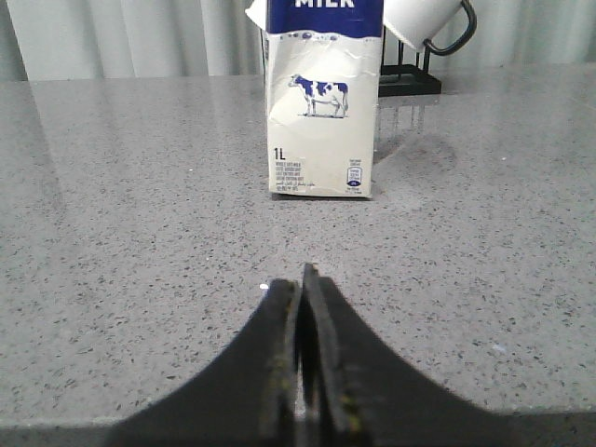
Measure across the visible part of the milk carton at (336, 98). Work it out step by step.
Real size ≈ 7.0 cm
Edge pixels: (267, 98), (376, 98)
Size in the image = 376 - 267 = 109 px
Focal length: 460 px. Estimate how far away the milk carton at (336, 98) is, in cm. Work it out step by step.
Depth = focal length * real size / size in the image = 460 * 7.0 / 109 = 29.5 cm
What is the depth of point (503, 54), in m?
0.749
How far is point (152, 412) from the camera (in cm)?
6.1
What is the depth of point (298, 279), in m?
0.247
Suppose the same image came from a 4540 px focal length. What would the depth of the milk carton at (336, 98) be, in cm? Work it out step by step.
Depth = focal length * real size / size in the image = 4540 * 7.0 / 109 = 291.6 cm
